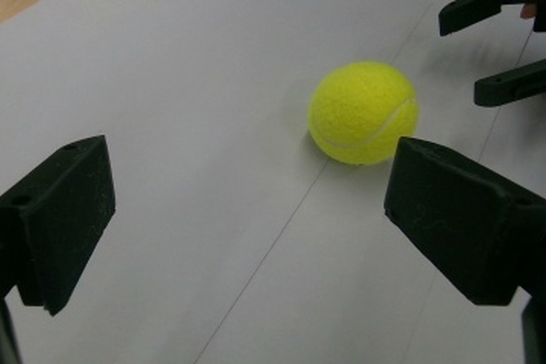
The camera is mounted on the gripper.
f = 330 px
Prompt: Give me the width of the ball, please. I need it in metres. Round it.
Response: ~0.06 metres

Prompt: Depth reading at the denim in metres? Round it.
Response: denim not found

